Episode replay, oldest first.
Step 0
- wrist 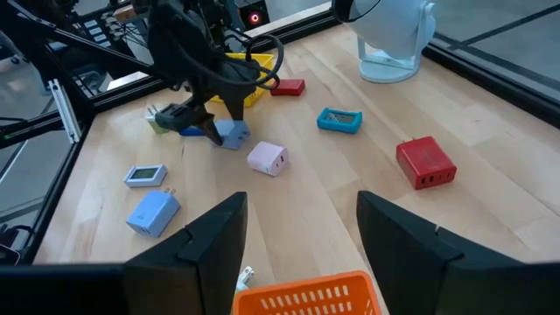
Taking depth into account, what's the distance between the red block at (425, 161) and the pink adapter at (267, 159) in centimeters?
I get 19.8 cm.
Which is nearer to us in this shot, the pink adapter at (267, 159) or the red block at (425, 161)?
The red block, it seems.
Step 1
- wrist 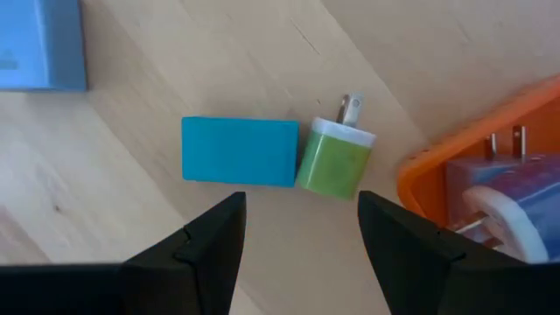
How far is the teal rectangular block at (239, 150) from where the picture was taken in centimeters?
Depth: 15.0 cm.
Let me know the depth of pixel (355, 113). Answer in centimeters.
15.0 cm or so.
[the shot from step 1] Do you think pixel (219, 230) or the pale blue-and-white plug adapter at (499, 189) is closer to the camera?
Pixel (219, 230) sits closer.
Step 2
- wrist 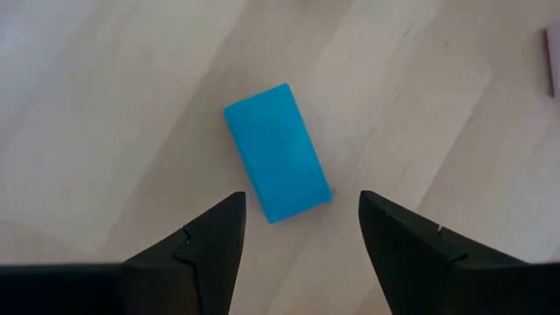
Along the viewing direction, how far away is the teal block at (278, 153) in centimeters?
Close to 14.0 cm.
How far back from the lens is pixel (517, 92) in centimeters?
The camera is 16.9 cm from pixel (517, 92).
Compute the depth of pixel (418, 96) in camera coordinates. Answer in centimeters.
About 16.3 cm.
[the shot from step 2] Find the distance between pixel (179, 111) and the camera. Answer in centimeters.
Pixel (179, 111) sits about 15.0 cm away.
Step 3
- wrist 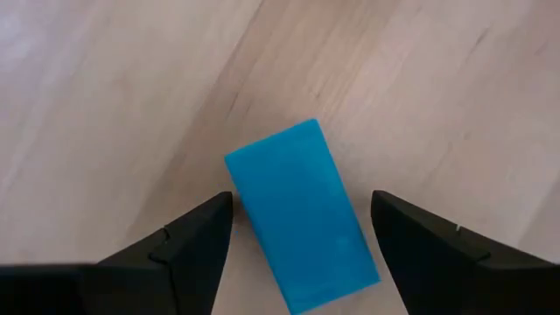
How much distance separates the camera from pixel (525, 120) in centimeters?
It's 11.6 cm away.
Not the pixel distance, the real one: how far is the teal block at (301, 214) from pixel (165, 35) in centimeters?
8.5 cm
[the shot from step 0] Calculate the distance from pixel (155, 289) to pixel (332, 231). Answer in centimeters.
I'd say 30.0 cm.
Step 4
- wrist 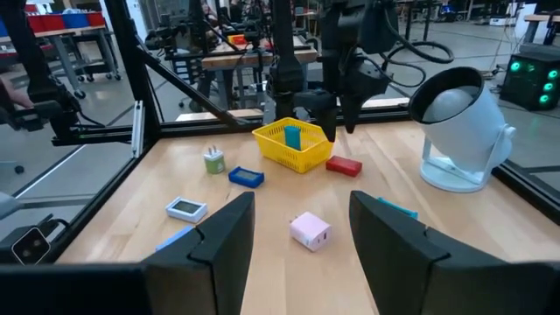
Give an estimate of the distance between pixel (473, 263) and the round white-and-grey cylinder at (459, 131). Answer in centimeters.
Close to 42.9 cm.
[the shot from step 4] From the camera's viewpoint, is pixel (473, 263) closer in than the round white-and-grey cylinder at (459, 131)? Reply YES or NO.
YES
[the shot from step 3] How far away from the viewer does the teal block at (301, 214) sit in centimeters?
Around 9.7 cm.
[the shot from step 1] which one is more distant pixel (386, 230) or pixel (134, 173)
Pixel (134, 173) is deeper.
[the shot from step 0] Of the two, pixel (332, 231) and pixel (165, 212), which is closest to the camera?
Looks like pixel (332, 231).
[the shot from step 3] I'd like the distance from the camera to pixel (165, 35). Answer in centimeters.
I'd estimate 10.9 cm.
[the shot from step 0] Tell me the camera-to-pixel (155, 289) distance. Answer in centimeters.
Close to 4.2 cm.
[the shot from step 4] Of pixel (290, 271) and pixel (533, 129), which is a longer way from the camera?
I'd go with pixel (533, 129).
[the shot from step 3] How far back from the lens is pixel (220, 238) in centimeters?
It's roughly 9.0 cm from the lens.
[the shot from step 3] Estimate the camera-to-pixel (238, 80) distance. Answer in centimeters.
It's 11.1 cm away.
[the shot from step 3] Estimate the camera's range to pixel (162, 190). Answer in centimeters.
That's 11.1 cm.
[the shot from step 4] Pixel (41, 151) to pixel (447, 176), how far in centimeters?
About 336.4 cm, straight-line.
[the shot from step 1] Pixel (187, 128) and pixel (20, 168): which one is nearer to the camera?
The nearer one is pixel (187, 128).
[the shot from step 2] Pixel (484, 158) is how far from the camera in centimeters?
The camera is 16.8 cm from pixel (484, 158).
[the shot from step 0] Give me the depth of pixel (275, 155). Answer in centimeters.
I'd estimate 39.8 cm.
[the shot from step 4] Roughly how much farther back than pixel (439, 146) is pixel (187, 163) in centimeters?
It's 17.7 cm deeper.
